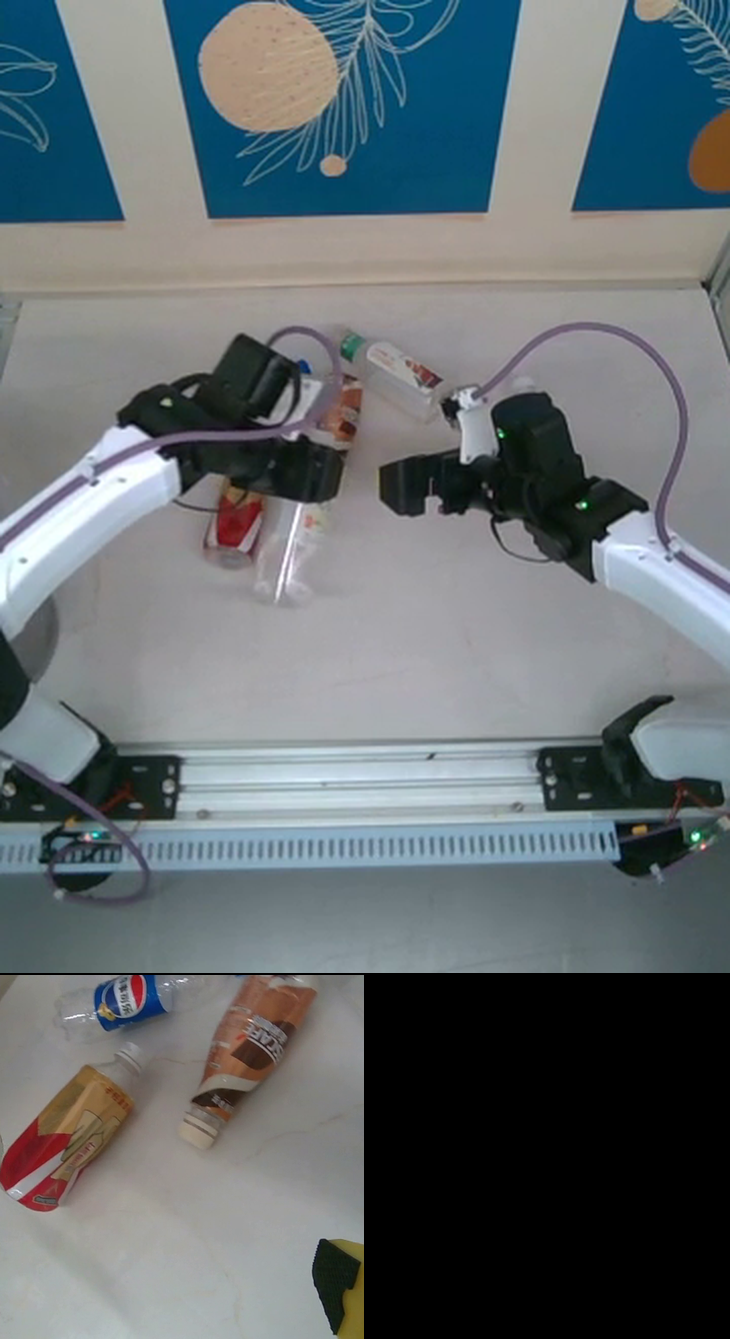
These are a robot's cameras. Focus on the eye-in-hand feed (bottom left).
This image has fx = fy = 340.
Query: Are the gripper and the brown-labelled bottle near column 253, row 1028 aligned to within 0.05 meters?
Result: no
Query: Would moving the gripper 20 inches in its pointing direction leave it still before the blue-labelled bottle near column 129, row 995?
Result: no
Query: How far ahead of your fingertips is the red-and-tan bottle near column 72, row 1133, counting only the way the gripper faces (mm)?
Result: 199 millimeters
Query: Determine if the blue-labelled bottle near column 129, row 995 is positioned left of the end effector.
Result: yes
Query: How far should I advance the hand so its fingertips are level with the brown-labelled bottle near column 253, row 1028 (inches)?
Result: 7.9 inches
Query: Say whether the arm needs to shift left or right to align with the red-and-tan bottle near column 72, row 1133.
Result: left
